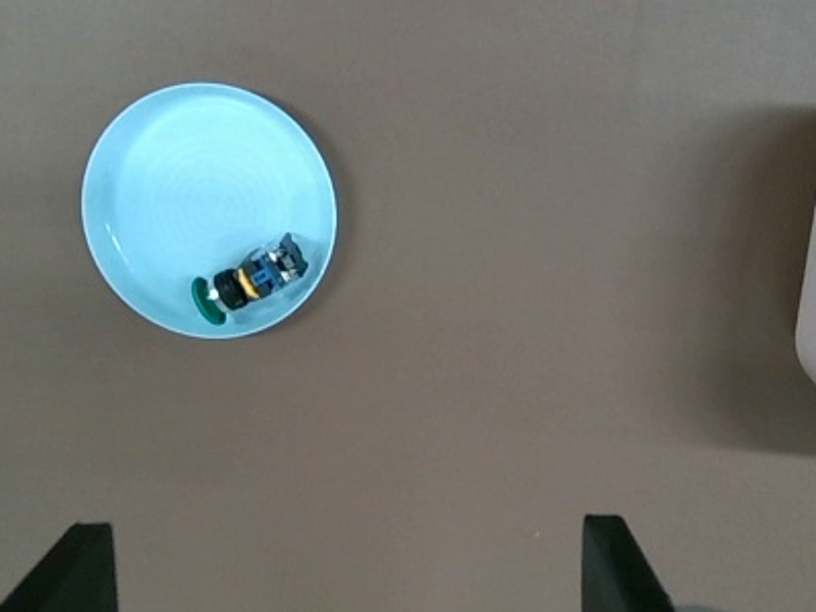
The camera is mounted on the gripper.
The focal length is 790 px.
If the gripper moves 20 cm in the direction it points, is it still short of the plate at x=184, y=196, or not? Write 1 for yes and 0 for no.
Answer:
1
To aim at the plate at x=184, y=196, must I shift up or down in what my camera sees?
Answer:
Shift up.
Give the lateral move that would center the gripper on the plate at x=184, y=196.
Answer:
15.1 cm to the left or so.
